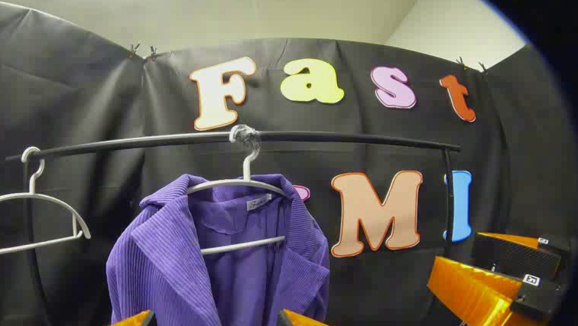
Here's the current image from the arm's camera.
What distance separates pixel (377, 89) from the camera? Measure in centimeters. The camera is 88.2 centimeters from pixel (377, 89).
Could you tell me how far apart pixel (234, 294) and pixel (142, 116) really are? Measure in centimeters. ~109.9 centimeters
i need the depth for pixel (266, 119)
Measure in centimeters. About 90.1 centimeters.
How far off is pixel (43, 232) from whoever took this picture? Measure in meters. Maybe 0.377 meters.
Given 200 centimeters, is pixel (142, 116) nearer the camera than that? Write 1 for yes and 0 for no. 1
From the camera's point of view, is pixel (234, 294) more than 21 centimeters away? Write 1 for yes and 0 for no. 1
